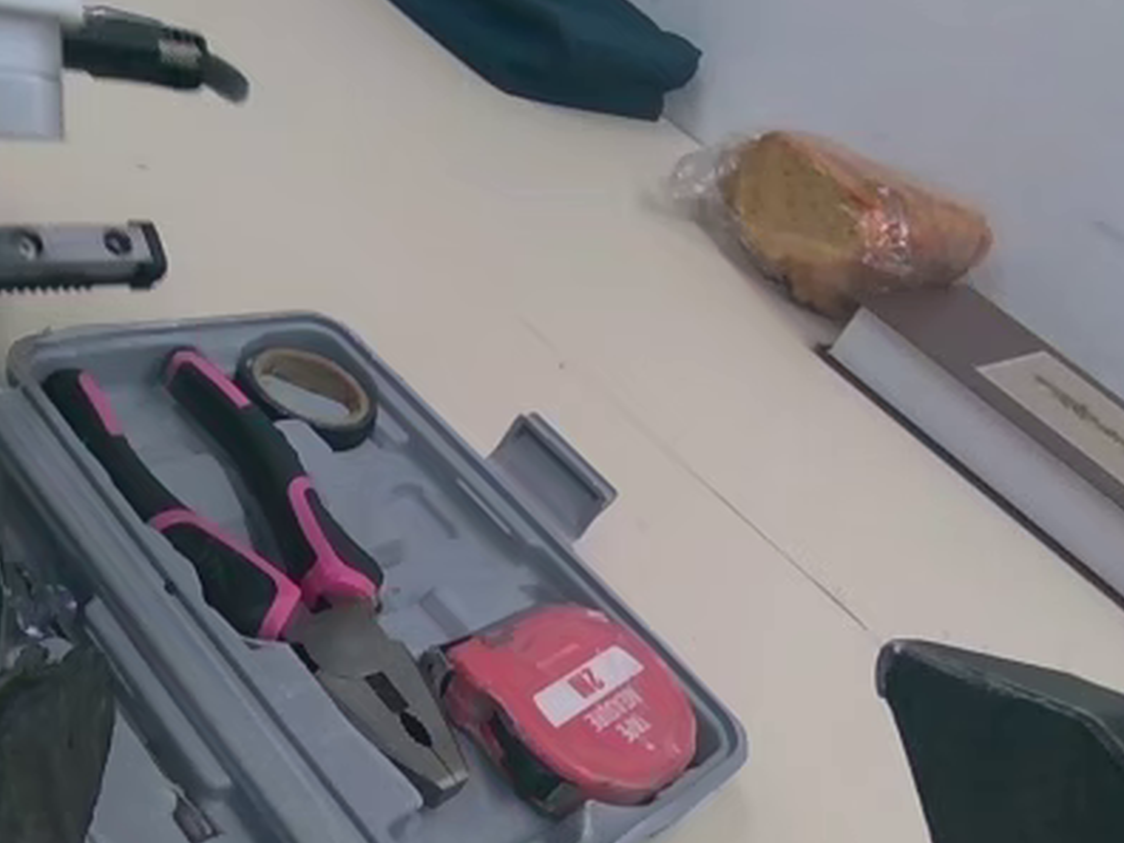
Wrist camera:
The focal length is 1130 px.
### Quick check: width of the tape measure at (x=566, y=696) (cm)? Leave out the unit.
5.6

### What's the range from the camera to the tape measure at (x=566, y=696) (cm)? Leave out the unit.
27.3

